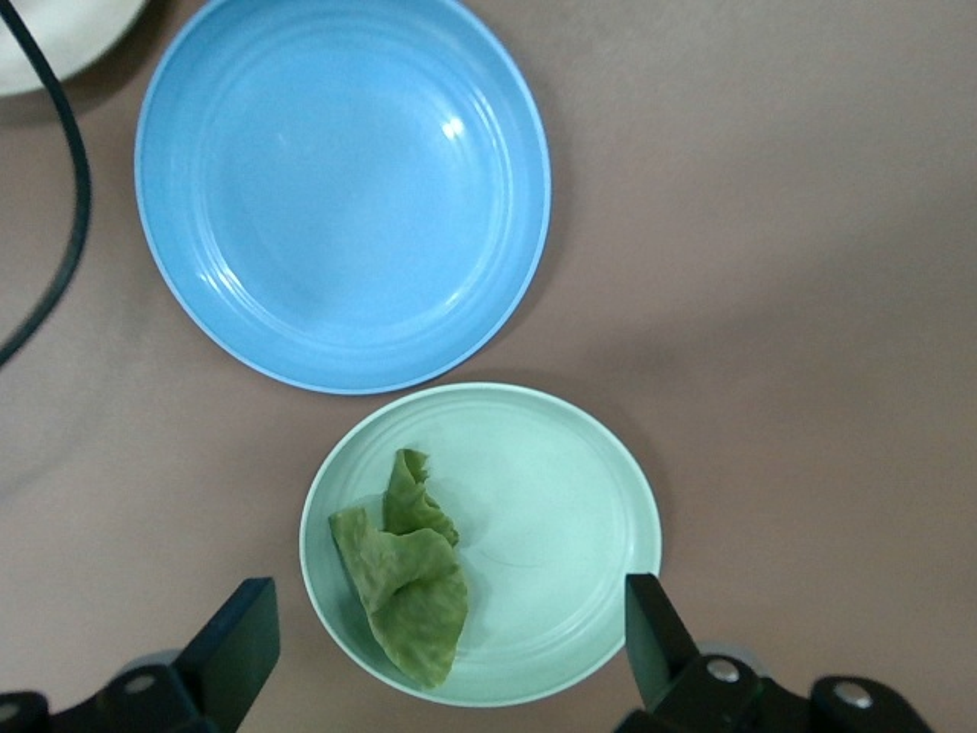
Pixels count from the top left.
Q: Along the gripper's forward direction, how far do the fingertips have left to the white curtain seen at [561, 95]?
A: This image doesn't seem to have a white curtain in it.
Q: State the lateral offset of the plate seen at [565, 521] with respect to the gripper tips.
A: right 5.4 centimetres
Q: Give the pixel coordinates of the lettuce.
A: [400, 587]
